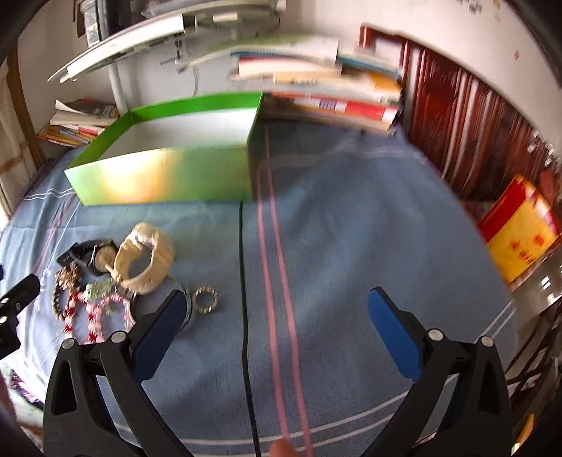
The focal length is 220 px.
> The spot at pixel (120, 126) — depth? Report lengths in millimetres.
291 mm.
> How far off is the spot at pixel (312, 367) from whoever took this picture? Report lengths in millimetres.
131 mm.
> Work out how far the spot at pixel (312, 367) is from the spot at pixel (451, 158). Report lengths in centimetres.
92.1 cm.
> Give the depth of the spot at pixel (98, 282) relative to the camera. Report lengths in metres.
0.165 m.
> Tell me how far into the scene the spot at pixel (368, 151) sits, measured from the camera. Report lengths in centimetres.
31.1 cm.
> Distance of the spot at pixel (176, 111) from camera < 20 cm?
No.
